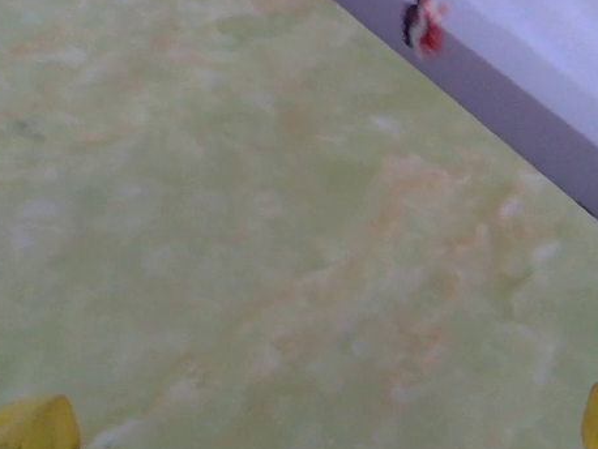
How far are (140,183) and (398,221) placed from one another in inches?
4.34

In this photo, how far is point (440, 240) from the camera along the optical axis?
0.211m

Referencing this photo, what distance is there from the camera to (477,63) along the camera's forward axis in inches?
11.99

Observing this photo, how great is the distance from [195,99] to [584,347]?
0.200 metres

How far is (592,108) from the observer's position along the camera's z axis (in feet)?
0.843

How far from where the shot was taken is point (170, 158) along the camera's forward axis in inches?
8.85

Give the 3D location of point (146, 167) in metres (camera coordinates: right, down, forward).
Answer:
(-0.065, -0.025, 0.221)

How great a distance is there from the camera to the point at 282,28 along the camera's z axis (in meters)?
0.286

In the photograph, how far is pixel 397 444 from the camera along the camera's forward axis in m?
0.163

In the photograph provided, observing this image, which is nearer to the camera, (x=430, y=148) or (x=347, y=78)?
(x=430, y=148)

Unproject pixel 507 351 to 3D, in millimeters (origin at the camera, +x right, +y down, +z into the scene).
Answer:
(77, 47, 184)

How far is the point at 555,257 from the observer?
0.689ft

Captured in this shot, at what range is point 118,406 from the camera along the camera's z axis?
0.539ft

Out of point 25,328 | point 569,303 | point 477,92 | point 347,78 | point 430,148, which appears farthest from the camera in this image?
point 477,92

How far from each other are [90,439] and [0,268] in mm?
74

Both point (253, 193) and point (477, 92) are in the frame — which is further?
point (477, 92)

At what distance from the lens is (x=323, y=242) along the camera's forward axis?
20.6 cm

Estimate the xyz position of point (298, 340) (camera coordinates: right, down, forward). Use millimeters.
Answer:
(0, 41, 181)

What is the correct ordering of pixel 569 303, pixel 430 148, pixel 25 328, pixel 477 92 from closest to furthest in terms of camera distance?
pixel 25 328 < pixel 569 303 < pixel 430 148 < pixel 477 92

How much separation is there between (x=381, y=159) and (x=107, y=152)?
12.2 cm

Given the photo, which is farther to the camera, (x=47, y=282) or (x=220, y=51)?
(x=220, y=51)

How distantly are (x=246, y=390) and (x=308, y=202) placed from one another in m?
0.083

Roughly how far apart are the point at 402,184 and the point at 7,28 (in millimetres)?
220
